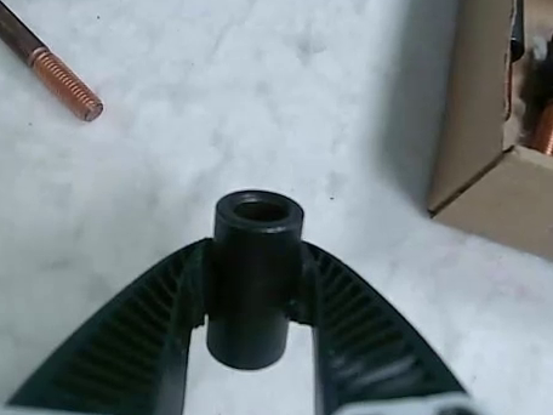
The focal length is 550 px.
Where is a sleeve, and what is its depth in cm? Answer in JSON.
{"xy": [256, 293], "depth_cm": 12.1}
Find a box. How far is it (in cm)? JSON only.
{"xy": [473, 68], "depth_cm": 19.9}
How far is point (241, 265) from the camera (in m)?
0.120
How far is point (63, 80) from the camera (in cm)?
19.0
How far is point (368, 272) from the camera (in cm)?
18.2
